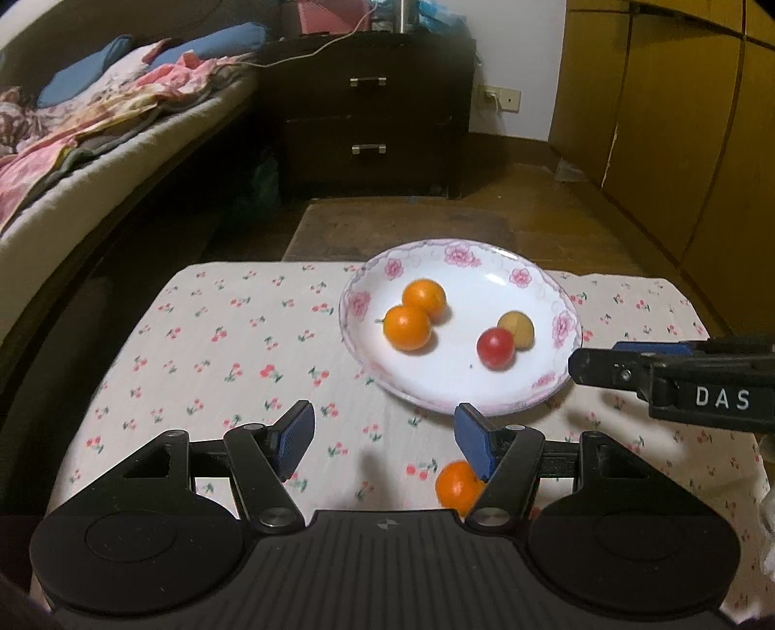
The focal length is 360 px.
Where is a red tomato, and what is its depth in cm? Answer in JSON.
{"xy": [496, 342], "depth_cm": 24.7}
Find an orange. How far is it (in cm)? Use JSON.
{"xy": [405, 324], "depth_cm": 25.6}
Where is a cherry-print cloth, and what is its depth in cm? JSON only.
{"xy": [235, 342], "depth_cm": 28.2}
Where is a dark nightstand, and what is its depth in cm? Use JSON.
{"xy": [369, 114], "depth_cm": 84.9}
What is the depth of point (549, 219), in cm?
98.2
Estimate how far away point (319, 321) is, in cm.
30.3
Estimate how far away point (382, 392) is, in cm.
25.3
